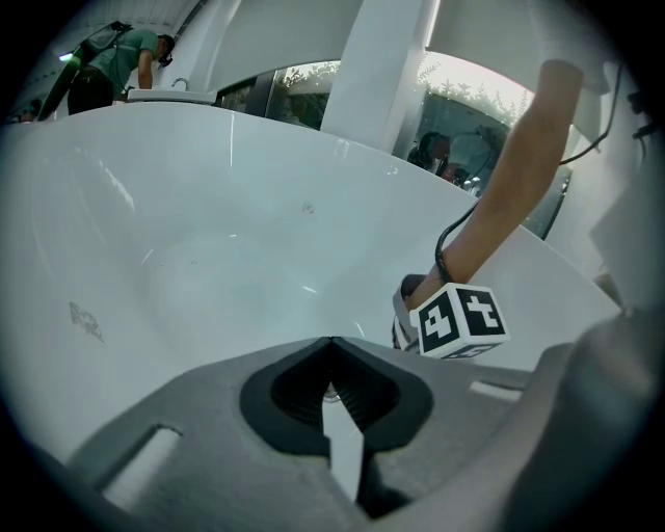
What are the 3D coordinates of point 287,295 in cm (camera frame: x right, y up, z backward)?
(-12.7, -8.8, -42.1)

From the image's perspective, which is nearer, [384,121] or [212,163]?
[384,121]

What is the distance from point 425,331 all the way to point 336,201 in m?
0.346

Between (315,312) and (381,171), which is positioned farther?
(315,312)

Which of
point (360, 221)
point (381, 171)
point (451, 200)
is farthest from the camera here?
point (360, 221)

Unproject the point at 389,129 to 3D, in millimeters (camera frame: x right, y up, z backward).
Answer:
(161, 390, -357)

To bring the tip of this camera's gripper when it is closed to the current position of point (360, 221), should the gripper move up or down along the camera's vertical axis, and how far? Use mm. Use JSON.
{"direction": "up", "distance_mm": 155}

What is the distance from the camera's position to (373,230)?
14.09 inches

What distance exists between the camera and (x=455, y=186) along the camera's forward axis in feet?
0.805

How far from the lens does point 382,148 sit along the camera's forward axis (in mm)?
389

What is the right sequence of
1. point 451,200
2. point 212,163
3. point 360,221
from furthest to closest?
1. point 212,163
2. point 360,221
3. point 451,200

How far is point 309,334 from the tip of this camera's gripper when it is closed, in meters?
0.293

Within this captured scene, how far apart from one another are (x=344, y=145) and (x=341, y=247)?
0.854ft

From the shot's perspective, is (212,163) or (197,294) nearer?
(197,294)

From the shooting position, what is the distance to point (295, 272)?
46.5 centimetres

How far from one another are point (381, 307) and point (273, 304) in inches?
11.10

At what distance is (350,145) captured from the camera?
0.327m

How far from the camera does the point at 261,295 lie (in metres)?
0.407

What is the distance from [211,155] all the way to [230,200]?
0.198m

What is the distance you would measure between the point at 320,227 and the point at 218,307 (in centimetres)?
35.5

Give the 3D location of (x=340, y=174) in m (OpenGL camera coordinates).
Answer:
(0.017, 0.224, -0.359)

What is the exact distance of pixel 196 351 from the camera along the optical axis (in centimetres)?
27.9

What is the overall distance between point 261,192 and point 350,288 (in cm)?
42.1

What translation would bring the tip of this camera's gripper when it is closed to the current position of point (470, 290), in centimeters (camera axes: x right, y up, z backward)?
(12.9, 2.7, -1.7)

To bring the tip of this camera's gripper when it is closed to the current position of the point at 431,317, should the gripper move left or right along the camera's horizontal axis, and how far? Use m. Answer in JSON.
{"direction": "right", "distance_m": 0.095}

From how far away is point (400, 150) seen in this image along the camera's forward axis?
0.728m

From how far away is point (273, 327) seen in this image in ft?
1.188
